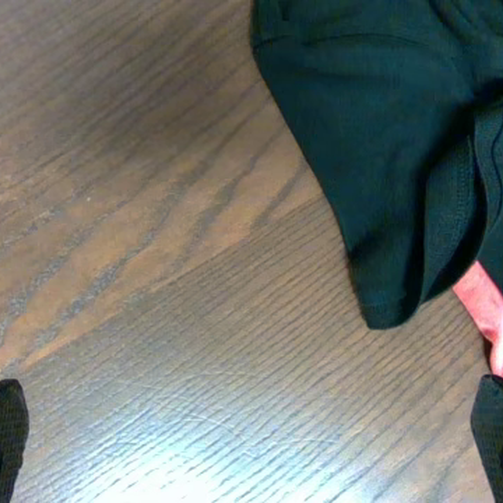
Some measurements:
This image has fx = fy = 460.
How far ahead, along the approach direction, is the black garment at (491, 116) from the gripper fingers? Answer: 0.173 metres more.
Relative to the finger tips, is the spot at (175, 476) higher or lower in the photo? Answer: In the photo, the spot at (175, 476) appears lower than the finger tips.
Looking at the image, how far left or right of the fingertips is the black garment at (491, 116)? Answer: My estimate is 0.127 metres to the right.
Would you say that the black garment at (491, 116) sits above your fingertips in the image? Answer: Yes.
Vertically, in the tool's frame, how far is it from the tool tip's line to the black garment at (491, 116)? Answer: The black garment at (491, 116) is 0.037 metres up.
